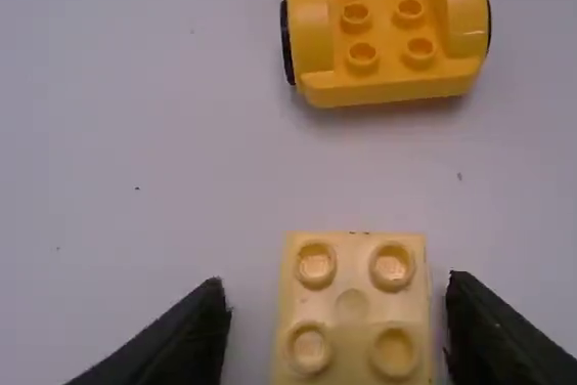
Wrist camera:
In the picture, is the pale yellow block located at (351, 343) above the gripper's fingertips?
No.
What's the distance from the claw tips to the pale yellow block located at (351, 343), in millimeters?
Looks like 16 mm.
